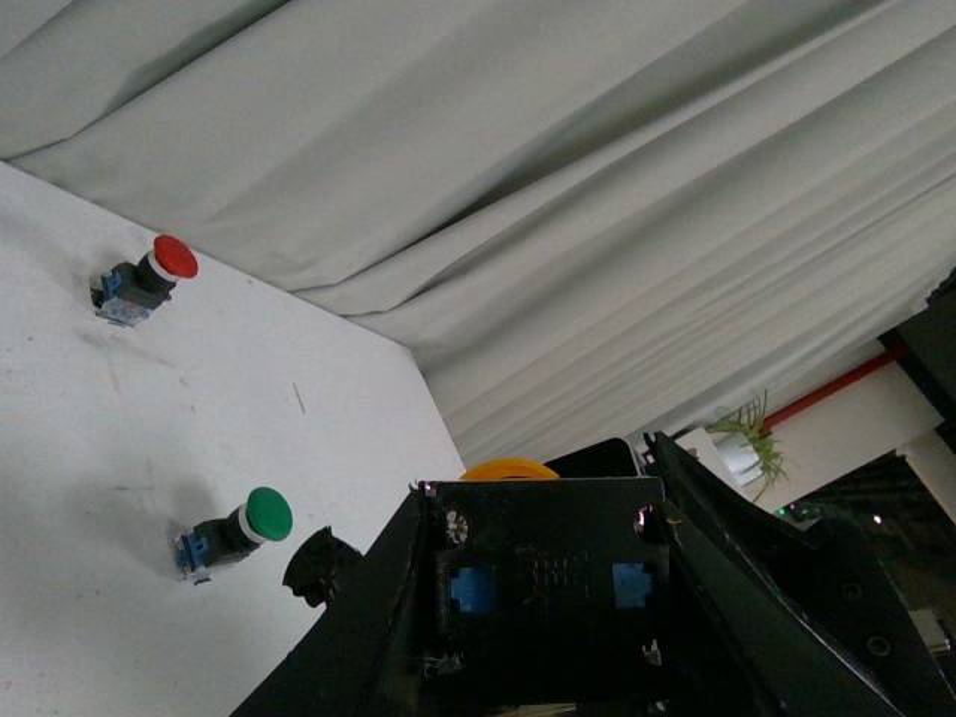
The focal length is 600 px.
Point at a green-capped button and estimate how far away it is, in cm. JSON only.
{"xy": [266, 508], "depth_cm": 39.5}
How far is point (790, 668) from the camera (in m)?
0.064
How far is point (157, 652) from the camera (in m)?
0.351
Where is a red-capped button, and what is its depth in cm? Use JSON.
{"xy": [174, 254], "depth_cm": 45.2}
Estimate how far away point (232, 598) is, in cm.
42.0
